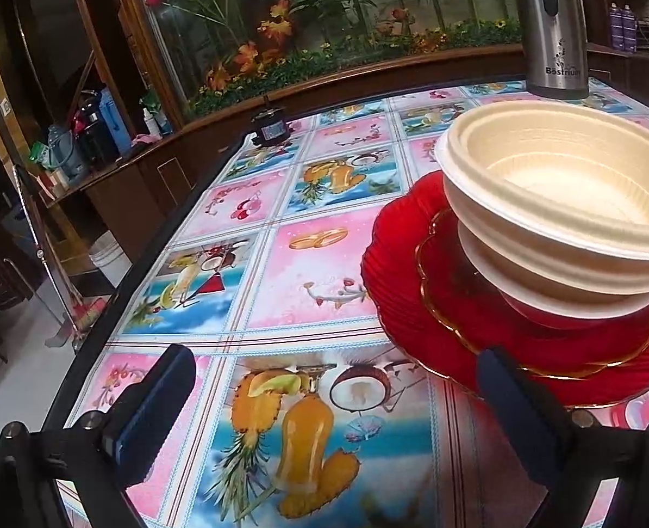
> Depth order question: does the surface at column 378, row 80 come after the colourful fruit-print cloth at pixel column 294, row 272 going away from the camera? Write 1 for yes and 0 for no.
1
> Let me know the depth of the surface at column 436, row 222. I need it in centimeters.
That's 21.4 cm.
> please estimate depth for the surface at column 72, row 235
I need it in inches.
I'd estimate 65.0 in.
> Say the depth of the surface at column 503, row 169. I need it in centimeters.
Approximately 17.0 cm.
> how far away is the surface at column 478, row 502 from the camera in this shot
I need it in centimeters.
About 10.7 cm.
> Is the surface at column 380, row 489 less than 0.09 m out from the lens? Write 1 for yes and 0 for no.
0
